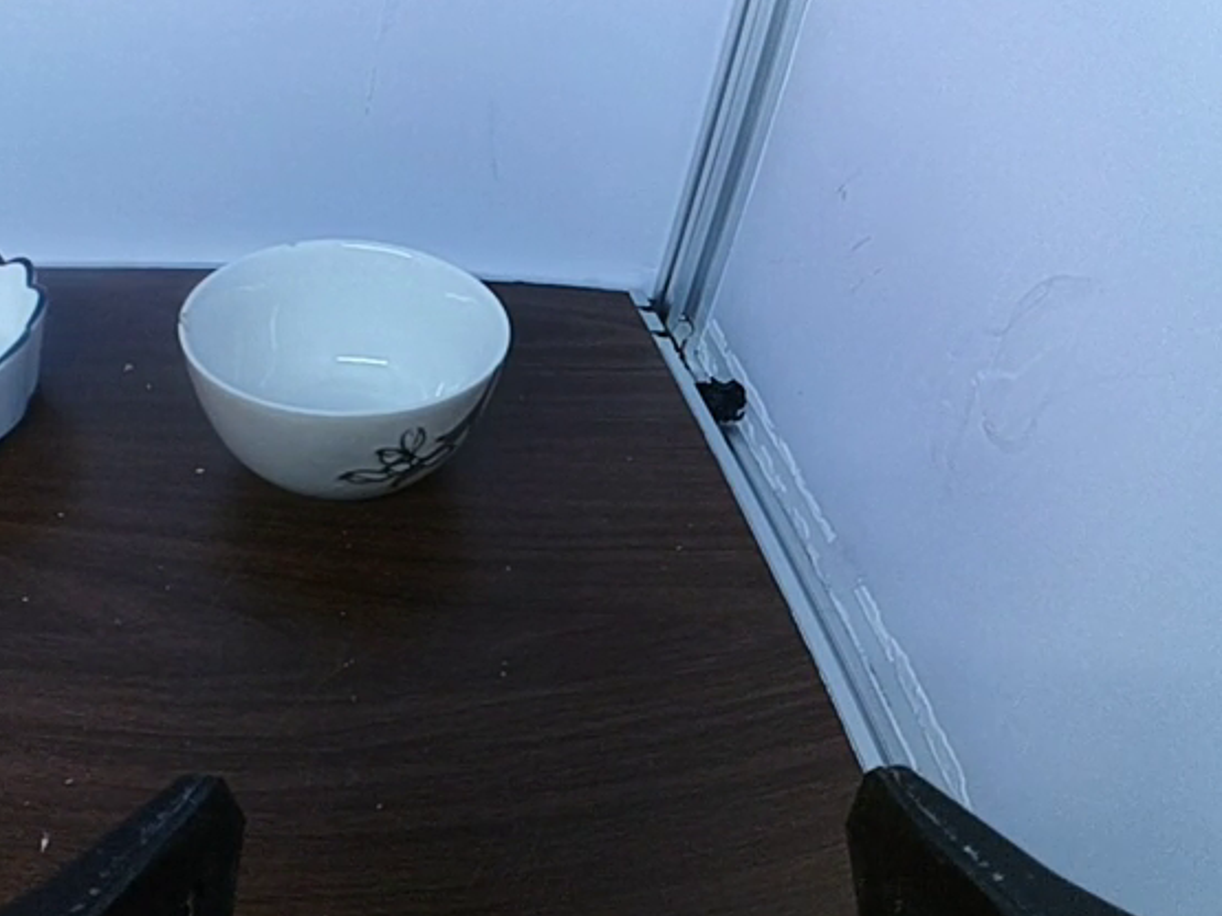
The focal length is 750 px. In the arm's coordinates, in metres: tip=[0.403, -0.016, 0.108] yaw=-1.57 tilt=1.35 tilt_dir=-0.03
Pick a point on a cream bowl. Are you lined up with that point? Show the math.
Cream bowl: pixel (344, 357)
Where the gripper would land, going straight down: below the picture
Error right in the picture ≈ -0.072 m
Error up in the picture ≈ 0.218 m
Picture right, in the arm's axes = (cos(yaw), sin(yaw)) = (cos(-1.57), sin(-1.57)) = (0.001, -1.000)
Picture up, in the arm's axes = (-sin(yaw), cos(yaw)) = (1.000, 0.001)
Move = error right × picture right + error up × picture up = -0.072 × (0.001, -1.000) + 0.218 × (1.000, 0.001) = (0.218, 0.072) m
New position = tip + move = (0.403, -0.016) + (0.218, 0.072) = (0.621, 0.056) m
Distance to move = √(0.218² + 0.072²) = 0.230 m
Lined up (within 0.02 m)? 0.230 ≥ 0.02, so no
